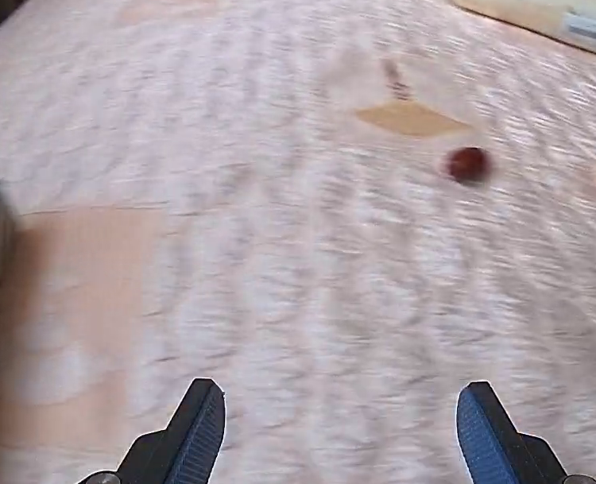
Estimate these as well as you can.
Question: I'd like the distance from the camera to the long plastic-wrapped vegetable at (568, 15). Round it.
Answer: From the viewpoint of this photo, the long plastic-wrapped vegetable at (568, 15) is 39 cm away.

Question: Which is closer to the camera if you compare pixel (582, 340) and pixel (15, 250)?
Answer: Checking pixel (582, 340) against pixel (15, 250), the one with less depth is pixel (582, 340).

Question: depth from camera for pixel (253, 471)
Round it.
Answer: In this image, the depth of pixel (253, 471) is roughly 17 cm.

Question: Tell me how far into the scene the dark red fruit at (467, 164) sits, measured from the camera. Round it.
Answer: The camera is separated from the dark red fruit at (467, 164) by 27 cm.

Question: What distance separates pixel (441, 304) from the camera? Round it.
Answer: From where the picture was taken, pixel (441, 304) is about 22 cm away.

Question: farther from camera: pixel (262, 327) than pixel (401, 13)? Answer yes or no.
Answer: no

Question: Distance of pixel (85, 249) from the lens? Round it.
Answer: Pixel (85, 249) is at a depth of 24 cm.

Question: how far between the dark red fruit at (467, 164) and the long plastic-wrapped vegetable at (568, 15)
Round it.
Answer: The dark red fruit at (467, 164) and the long plastic-wrapped vegetable at (568, 15) are 27 cm apart.

